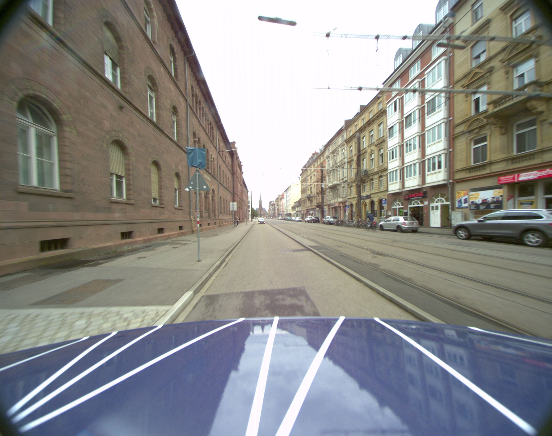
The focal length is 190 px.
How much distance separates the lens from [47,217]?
19.0 feet

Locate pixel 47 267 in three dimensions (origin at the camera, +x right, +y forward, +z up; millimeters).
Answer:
(-6600, 5576, -1368)

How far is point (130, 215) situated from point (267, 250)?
6.95 metres

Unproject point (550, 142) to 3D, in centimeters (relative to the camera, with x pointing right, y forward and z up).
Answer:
(1596, 1131, 453)

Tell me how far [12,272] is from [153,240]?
6352mm

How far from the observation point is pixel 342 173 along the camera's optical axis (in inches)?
1566

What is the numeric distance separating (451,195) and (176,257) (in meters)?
21.9

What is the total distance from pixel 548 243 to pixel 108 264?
17.1m

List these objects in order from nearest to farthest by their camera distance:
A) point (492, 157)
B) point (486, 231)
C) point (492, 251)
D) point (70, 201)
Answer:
1. point (70, 201)
2. point (492, 251)
3. point (486, 231)
4. point (492, 157)

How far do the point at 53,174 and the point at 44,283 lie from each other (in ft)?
12.7

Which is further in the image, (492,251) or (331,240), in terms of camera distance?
(331,240)

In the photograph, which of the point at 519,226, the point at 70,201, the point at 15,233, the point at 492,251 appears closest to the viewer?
the point at 15,233

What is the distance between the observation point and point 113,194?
901 centimetres

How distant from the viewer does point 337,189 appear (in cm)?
4220

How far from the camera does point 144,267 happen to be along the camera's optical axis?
6.07m

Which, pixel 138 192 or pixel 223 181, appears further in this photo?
pixel 223 181

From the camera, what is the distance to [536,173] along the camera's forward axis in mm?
11797

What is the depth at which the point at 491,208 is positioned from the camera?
14.3 m

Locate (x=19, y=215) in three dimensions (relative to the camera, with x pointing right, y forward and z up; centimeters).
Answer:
(-681, 513, 13)

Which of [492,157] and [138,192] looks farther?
[492,157]

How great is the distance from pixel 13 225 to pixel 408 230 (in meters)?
21.3

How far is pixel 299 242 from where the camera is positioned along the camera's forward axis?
11.5 metres

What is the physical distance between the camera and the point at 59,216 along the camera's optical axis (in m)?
6.14
